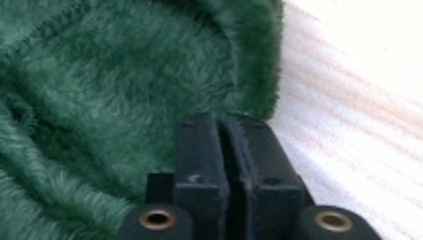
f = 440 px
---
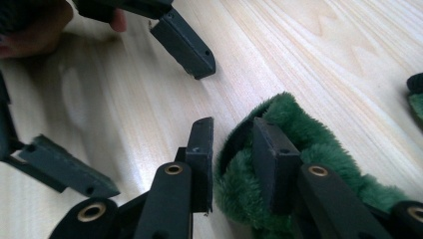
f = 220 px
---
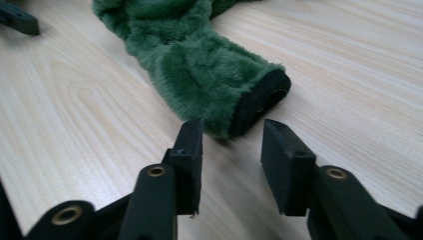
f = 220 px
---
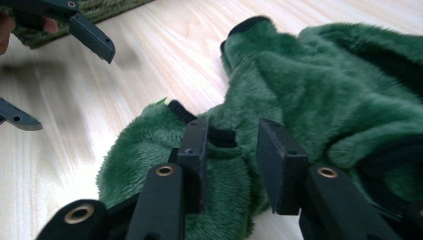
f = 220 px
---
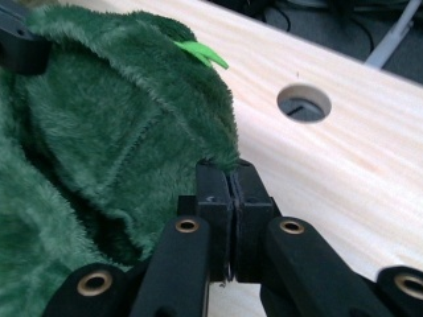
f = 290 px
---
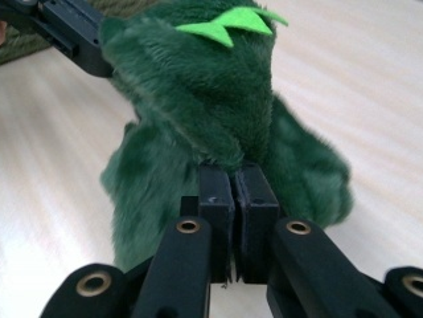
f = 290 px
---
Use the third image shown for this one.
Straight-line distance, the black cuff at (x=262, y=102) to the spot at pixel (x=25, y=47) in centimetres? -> Straight-line distance, the black cuff at (x=262, y=102) to the spot at pixel (x=25, y=47): 24.1 centimeters.
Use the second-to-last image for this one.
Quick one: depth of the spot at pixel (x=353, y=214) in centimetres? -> Along the camera's viewing axis, the spot at pixel (x=353, y=214) is 21.8 centimeters out.
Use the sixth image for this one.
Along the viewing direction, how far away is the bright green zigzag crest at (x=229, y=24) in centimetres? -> The bright green zigzag crest at (x=229, y=24) lies at roughly 9.4 centimeters from the camera.
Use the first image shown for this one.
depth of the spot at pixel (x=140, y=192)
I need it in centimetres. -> The distance from the camera to the spot at pixel (x=140, y=192) is 9.7 centimeters.
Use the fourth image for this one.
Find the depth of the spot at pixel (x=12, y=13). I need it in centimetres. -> From the lens, the spot at pixel (x=12, y=13) is about 18.2 centimeters away.
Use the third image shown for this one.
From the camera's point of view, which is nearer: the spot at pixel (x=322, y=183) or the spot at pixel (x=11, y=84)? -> Looking at the spot at pixel (x=322, y=183) and the spot at pixel (x=11, y=84), the camera sits closer to the spot at pixel (x=322, y=183).
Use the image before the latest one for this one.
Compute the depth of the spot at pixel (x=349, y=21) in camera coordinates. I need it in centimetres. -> By my estimate, the spot at pixel (x=349, y=21) is 145.5 centimeters from the camera.
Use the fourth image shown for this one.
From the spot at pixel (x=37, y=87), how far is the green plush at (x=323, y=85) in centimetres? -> The direct distance between the spot at pixel (x=37, y=87) and the green plush at (x=323, y=85) works out to 26.1 centimeters.
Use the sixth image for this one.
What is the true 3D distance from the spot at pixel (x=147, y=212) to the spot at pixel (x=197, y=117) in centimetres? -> The straight-line distance between the spot at pixel (x=147, y=212) and the spot at pixel (x=197, y=117) is 5.0 centimeters.
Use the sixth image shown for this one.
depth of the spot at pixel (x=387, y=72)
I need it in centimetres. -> Relative to the camera, the spot at pixel (x=387, y=72) sits at a depth of 27.4 centimeters.
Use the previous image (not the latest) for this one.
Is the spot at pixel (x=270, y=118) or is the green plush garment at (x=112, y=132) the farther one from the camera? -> Depth comparison of the spot at pixel (x=270, y=118) and the green plush garment at (x=112, y=132): the farther is the spot at pixel (x=270, y=118).
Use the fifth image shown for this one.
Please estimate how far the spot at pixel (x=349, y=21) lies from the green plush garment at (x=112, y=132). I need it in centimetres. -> The straight-line distance between the spot at pixel (x=349, y=21) and the green plush garment at (x=112, y=132) is 164.9 centimeters.
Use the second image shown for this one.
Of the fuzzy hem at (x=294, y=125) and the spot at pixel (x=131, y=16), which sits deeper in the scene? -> Comparing the fuzzy hem at (x=294, y=125) with the spot at pixel (x=131, y=16), the object at greater depth is the spot at pixel (x=131, y=16).
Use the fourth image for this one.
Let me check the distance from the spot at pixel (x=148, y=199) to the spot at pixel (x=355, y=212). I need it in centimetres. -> The spot at pixel (x=148, y=199) and the spot at pixel (x=355, y=212) are 5.1 centimeters apart.
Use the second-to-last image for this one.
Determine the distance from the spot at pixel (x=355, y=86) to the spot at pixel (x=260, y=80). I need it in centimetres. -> The spot at pixel (x=355, y=86) and the spot at pixel (x=260, y=80) are 9.1 centimeters apart.
